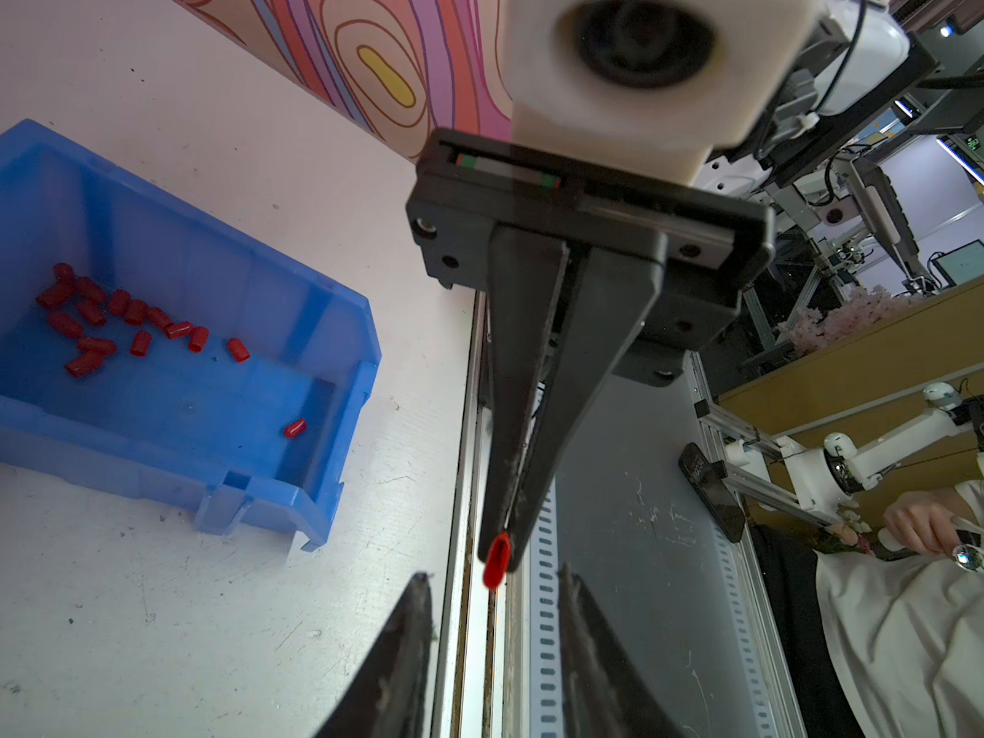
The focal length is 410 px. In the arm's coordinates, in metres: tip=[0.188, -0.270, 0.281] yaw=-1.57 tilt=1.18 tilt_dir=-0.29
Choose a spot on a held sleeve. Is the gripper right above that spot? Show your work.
Held sleeve: pixel (496, 564)
Going straight down, the gripper lands at: (260, 650)
Error right in the image: about 0.004 m
Error up in the image: about 0.008 m
Image right, in the arm's axes = (cos(yaw), sin(yaw)) = (cos(-1.57), sin(-1.57)) = (0.001, -1.000)
Image up, in the arm's axes = (-sin(yaw), cos(yaw)) = (1.000, 0.001)
Move = error right * image right + error up * image up = 0.004 * (0.001, -1.000) + 0.008 * (1.000, 0.001) = (0.008, -0.004) m
Goal = tip + move = (0.188, -0.270) + (0.008, -0.004) = (0.196, -0.274) m
Length of the move = sqrt(0.008^2 + (-0.004)^2) = 0.009 m
Lined up (within 0.02 m)? 0.009 < 0.02, so yes
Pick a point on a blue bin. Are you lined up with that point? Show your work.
Blue bin: pixel (157, 408)
Going straight down, the gripper lands at: (260, 650)
Error right in the image: about -0.109 m
Error up in the image: about 0.134 m
Image right, in the arm's axes = (cos(yaw), sin(yaw)) = (cos(-1.57), sin(-1.57)) = (0.001, -1.000)
Image up, in the arm's axes = (-sin(yaw), cos(yaw)) = (1.000, 0.001)
Move = error right * image right + error up * image up = -0.109 * (0.001, -1.000) + 0.134 * (1.000, 0.001) = (0.134, 0.109) m
Goal = tip + move = (0.188, -0.270) + (0.134, 0.109) = (0.322, -0.161) m
Length of the move = sqrt(0.134^2 + 0.109^2) = 0.173 m
Lined up (within 0.02 m)? 0.173 >= 0.02, so no
